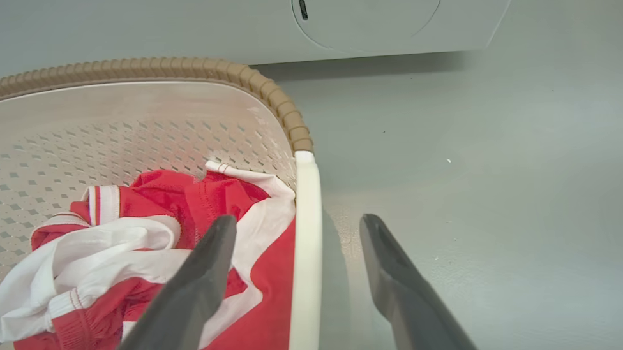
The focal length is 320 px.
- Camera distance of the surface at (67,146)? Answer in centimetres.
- around 24.5 cm
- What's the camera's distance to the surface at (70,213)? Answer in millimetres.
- around 237 mm
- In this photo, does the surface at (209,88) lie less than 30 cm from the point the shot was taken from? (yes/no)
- yes
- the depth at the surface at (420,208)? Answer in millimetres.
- around 254 mm
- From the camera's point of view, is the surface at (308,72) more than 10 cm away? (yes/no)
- yes
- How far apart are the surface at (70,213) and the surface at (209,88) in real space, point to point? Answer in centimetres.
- around 15.6 cm
